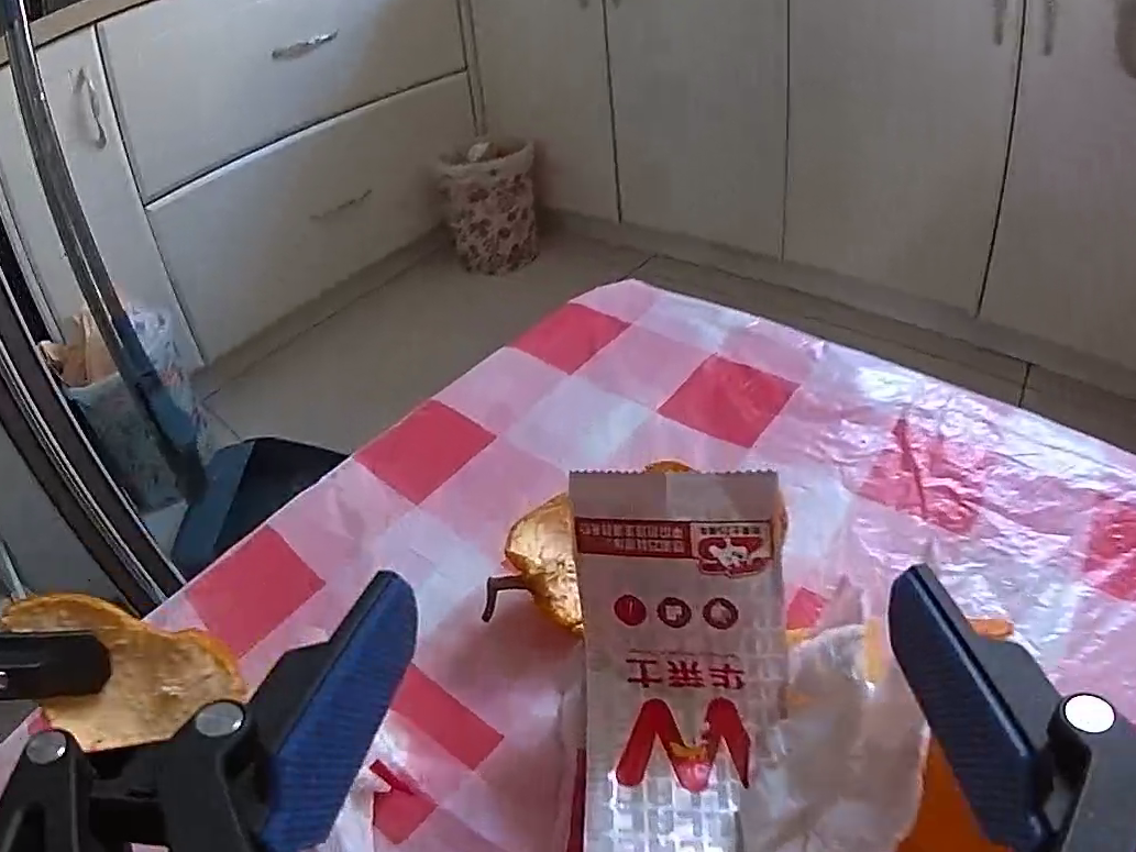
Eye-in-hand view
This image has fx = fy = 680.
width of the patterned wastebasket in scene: 7.8 inches
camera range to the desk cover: 11.0 inches
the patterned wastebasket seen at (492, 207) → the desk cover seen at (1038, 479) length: 47.8 inches
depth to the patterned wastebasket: 51.1 inches
